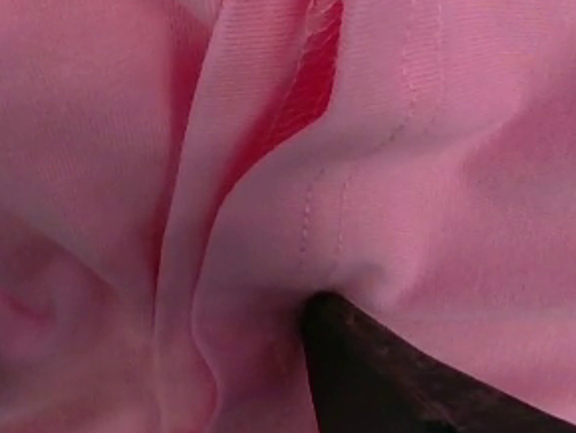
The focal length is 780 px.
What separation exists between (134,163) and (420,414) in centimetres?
6.6

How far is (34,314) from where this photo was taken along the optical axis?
0.14m

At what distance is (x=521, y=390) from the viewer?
0.16 m

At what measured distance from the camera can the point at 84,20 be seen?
0.12 meters

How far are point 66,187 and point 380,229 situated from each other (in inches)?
2.17

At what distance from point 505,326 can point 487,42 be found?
2.07 inches

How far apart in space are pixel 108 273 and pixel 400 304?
0.176ft

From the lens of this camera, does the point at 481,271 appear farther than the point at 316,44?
Yes

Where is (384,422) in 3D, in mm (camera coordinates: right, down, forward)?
(12, 26, 103)

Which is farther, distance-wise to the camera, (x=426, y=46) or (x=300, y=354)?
(x=300, y=354)

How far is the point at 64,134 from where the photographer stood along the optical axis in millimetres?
127

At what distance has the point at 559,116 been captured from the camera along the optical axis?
138mm

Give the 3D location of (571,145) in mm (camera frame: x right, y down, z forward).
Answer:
(47, -12, 140)

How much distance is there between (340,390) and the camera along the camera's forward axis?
126 mm

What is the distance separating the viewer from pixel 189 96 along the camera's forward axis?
0.13 meters

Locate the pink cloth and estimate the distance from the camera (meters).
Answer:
(513,34), 0.131 meters

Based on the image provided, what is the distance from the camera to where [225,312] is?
5.62 inches
